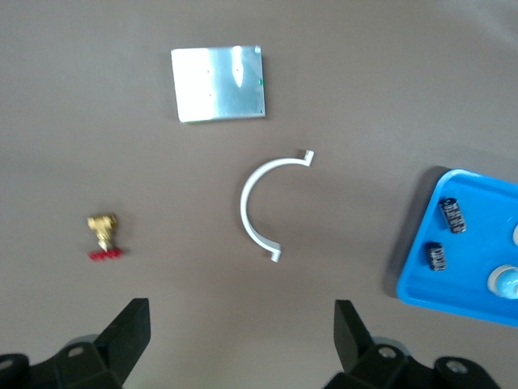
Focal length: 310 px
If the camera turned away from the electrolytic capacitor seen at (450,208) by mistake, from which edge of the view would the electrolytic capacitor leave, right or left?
right
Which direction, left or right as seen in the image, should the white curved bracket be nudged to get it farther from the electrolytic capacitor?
left
